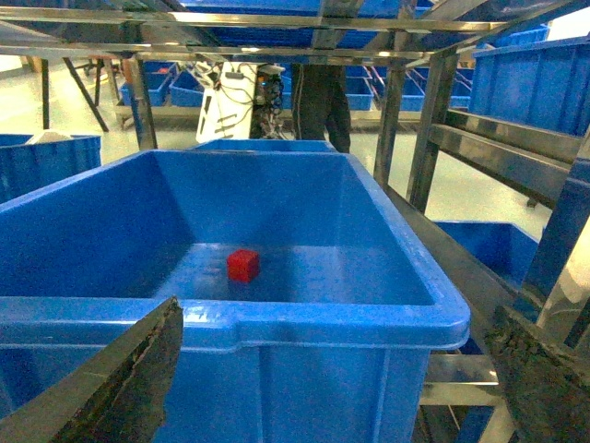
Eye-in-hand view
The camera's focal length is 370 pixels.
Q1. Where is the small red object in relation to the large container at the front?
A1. The small red object is inside the large blue bin.

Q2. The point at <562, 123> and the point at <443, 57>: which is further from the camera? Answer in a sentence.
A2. The point at <443, 57> lies farther out.

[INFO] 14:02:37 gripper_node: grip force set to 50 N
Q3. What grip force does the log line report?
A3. The log reports a grip force of 50 N.

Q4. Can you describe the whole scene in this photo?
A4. A large open blue bin with a small red object inside fills much of the foreground. Metal framework and more blue containers surround it, with a pale floor visible behind. Dark, blurry gripper parts show at the lower edges.

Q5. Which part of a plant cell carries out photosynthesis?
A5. The chloroplast

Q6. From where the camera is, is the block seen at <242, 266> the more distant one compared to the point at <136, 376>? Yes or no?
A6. yes

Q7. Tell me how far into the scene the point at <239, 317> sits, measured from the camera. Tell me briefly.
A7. Somewhere near 18 cm.

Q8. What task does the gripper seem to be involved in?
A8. Picking an item from a bin

